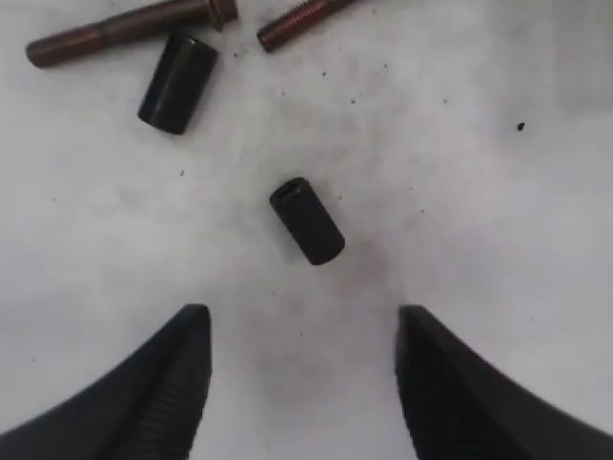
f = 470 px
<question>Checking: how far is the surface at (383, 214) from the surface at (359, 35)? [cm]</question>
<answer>around 7.4 cm</answer>
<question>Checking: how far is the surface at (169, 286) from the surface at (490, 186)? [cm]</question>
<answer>around 14.7 cm</answer>
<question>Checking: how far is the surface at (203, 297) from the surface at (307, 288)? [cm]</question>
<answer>around 4.6 cm</answer>
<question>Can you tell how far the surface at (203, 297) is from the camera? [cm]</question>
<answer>around 20.5 cm</answer>
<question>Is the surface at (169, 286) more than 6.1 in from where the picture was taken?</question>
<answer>yes</answer>
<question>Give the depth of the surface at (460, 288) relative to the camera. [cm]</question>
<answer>around 22.2 cm</answer>
